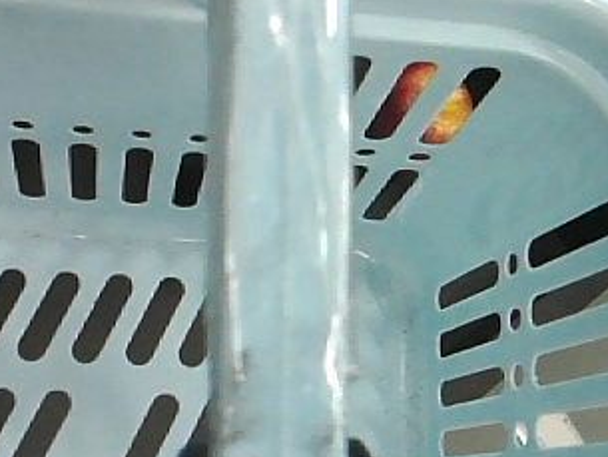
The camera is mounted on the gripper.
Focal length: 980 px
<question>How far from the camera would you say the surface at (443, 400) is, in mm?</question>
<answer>324 mm</answer>
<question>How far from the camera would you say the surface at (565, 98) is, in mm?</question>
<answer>240 mm</answer>
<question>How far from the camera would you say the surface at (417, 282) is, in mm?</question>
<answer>339 mm</answer>
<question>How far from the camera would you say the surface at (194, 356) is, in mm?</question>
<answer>335 mm</answer>
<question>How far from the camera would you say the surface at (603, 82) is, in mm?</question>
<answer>234 mm</answer>
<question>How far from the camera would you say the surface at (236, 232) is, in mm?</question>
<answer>96 mm</answer>
